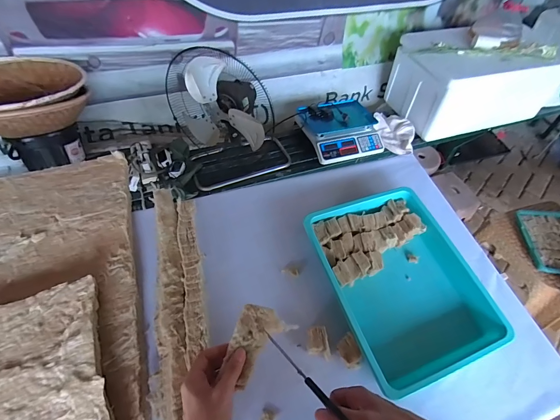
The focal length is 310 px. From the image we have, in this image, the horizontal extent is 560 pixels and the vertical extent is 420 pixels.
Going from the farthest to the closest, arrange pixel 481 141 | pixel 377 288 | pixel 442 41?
pixel 481 141 > pixel 442 41 > pixel 377 288

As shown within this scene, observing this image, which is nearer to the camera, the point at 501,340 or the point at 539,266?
the point at 501,340

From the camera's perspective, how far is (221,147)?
1.39 meters

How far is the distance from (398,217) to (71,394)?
2.012 feet

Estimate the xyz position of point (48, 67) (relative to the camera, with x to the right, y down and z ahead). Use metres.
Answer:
(-0.899, -0.557, 1.255)

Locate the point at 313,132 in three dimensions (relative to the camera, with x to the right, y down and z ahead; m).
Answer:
(0.150, -0.337, 1.334)

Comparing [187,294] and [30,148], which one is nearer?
[187,294]

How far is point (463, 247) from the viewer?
0.65 m

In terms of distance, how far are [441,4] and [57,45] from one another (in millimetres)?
1754

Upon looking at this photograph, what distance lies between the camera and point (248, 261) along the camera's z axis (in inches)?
26.19

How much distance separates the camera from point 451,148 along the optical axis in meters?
1.74

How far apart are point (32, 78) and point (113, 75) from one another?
0.28 metres

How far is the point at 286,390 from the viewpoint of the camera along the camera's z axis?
485 millimetres

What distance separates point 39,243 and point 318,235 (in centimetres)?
51.9

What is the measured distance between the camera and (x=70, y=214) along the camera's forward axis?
0.63 metres

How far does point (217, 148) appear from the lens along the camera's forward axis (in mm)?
1390

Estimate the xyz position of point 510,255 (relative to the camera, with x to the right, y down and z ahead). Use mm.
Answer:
(859, 170, 1093)

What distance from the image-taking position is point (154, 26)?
4.115 feet

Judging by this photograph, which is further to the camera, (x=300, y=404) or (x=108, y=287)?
(x=108, y=287)

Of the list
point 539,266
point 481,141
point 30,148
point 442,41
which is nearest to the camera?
point 539,266

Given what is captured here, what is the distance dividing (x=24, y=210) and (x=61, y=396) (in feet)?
1.27

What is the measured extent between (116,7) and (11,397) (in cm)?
126.8

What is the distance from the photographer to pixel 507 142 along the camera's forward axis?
6.393 feet
